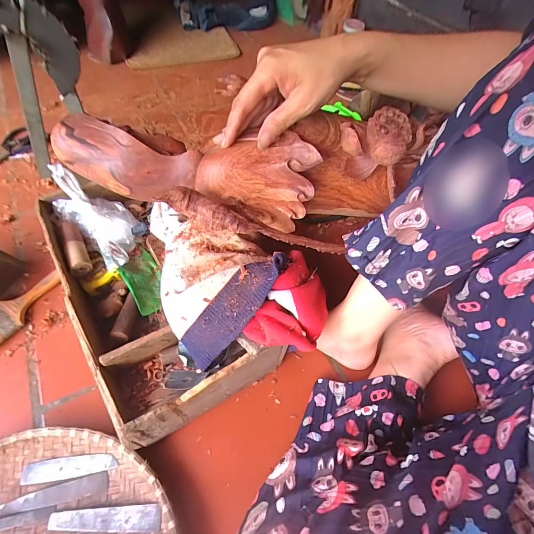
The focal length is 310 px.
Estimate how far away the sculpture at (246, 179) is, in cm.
33.2
